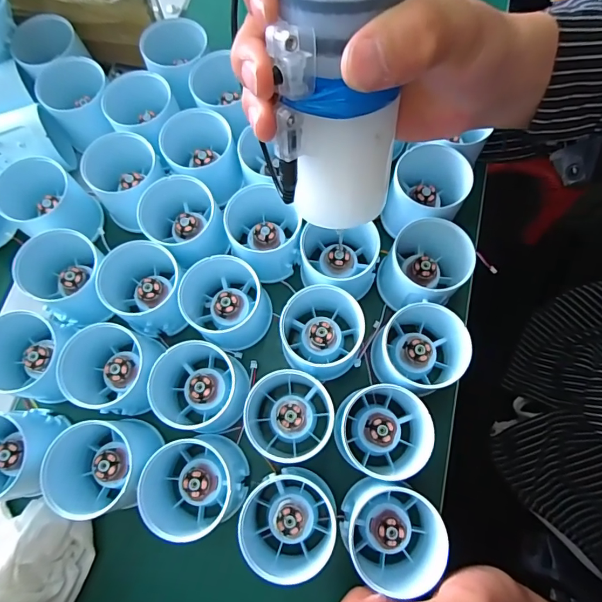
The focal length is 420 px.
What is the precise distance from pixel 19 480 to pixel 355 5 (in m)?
0.290

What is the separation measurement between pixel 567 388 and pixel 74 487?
44.4 centimetres

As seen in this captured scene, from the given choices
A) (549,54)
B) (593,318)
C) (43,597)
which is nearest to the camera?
(549,54)

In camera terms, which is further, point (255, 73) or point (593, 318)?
point (593, 318)

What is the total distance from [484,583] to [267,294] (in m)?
0.213

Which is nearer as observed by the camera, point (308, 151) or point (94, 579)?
point (308, 151)

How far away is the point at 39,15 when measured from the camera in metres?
0.335

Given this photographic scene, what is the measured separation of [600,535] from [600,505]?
0.027 m

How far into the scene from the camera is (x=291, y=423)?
0.838 ft

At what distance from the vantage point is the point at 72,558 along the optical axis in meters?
0.262

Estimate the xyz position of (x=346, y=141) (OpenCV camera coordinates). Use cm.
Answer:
(2.1, -7.3, 19.1)

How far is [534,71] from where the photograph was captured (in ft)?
0.715

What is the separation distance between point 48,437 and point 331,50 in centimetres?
26.5

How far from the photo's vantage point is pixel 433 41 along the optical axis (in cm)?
14.6

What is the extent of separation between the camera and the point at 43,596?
24.4 centimetres

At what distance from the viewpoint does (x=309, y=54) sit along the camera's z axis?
0.159 m

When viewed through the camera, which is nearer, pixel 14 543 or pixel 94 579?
pixel 14 543

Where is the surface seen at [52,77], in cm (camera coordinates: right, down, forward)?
(-19.1, -17.1, 32.1)

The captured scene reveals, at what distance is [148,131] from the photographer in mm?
304

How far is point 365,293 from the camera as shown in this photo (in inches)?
12.24

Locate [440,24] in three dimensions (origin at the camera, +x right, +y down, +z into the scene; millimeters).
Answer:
(49, -97, 146)

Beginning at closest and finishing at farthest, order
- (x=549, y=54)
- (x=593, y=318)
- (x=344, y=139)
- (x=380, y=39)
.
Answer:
(x=380, y=39), (x=344, y=139), (x=549, y=54), (x=593, y=318)

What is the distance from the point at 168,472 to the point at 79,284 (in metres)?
0.140
